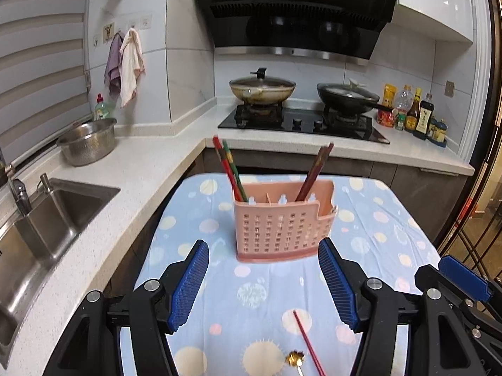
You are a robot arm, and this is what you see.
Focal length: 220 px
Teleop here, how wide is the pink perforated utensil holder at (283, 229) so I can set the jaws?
17.6 cm

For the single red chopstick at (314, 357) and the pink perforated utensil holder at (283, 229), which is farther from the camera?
The pink perforated utensil holder

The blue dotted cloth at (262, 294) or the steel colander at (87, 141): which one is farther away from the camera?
The steel colander

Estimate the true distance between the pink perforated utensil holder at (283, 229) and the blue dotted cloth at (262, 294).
12.1 cm

